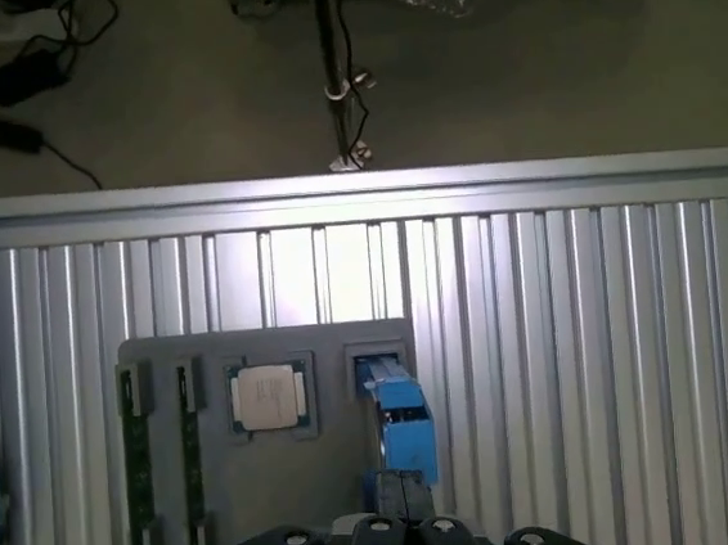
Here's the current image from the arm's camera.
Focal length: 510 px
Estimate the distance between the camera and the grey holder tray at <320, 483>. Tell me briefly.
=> Around 344 mm.
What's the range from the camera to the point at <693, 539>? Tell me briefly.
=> It's roughly 350 mm from the lens.
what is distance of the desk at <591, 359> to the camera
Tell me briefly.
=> That's 358 mm.
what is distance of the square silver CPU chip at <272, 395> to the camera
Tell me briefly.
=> Maybe 335 mm.
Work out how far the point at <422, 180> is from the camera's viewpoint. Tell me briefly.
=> 366 mm.
